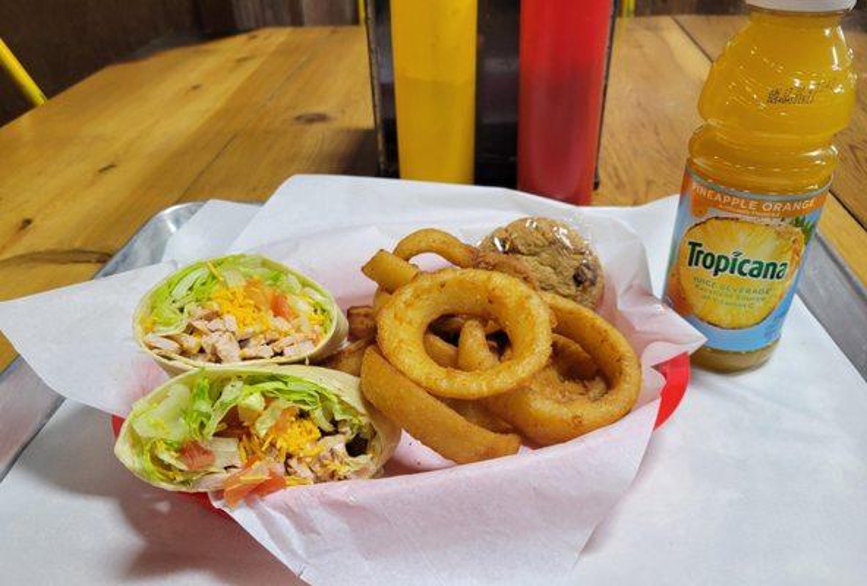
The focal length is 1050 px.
> Compute the depth of the red plastic basket in camera coordinates. (in cm) Round it.
46 centimeters.
> Order the pile of onion rings and pixel (107, 219) by distance to the camera: which is closest?
The pile of onion rings.
> Find the depth of pixel (76, 213). (in cm) Round it.
68 centimeters.
> I want to know how far the onion ring at (469, 302) is from the camera. (in cm) Round it.
48 centimeters.
> From where this photo was taken, how far away is the chicken wrap at (255, 432) in cm? Round it.
43 centimeters.
> Pixel (95, 230) is how far from the camera in cm? Round it.
66 centimeters.
